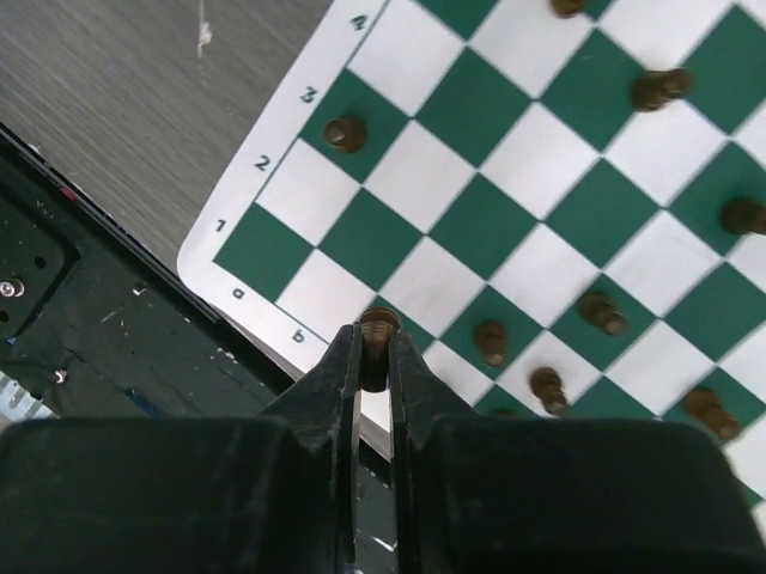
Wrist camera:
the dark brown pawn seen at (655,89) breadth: 1.2 cm
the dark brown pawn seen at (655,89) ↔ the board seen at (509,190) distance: 6.6 cm
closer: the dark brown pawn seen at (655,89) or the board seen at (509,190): the dark brown pawn
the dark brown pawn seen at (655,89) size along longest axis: 2.2 cm
